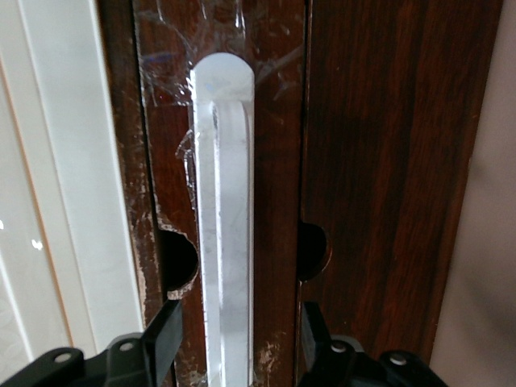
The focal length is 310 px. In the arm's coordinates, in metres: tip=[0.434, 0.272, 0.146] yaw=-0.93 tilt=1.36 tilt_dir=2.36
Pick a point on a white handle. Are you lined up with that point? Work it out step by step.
White handle: pixel (224, 201)
Going straight down, the gripper lands at: (483, 262)
Offset right in the picture ~ -0.005 m
Offset up in the picture ~ 0.051 m
Picture right, in the arm's axes = (cos(yaw), sin(yaw)) = (cos(-0.93), sin(-0.93)) = (0.598, -0.802)
Picture up, in the arm's axes = (-sin(yaw), cos(yaw)) = (0.802, 0.598)
Move = offset right * picture right + offset up * picture up = -0.005 * (0.598, -0.802) + 0.051 * (0.802, 0.598) = (0.038, 0.035) m
Goal = tip + move = (0.434, 0.272) + (0.038, 0.035) = (0.472, 0.307) m
Distance to move = sqrt(0.038**2 + 0.035**2) = 0.052 m
Lined up (within 0.02 m)? 0.052 >= 0.02, so no
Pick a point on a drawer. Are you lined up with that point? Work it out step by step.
Drawer: pixel (379, 161)
Going straight down, the gripper lands at: (483, 262)
Offset right in the picture ~ -0.021 m
Offset up in the picture ~ 0.063 m
Picture right, in the arm's axes = (cos(yaw), sin(yaw)) = (cos(-0.93), sin(-0.93)) = (0.598, -0.802)
Picture up, in the arm's axes = (-sin(yaw), cos(yaw)) = (0.802, 0.598)
Move = offset right * picture right + offset up * picture up = -0.021 * (0.598, -0.802) + 0.063 * (0.802, 0.598) = (0.038, 0.055) m
Goal = tip + move = (0.434, 0.272) + (0.038, 0.055) = (0.472, 0.327) m
Distance to move = sqrt(0.038**2 + 0.055**2) = 0.067 m
Lined up (within 0.02 m)? 0.067 >= 0.02, so no
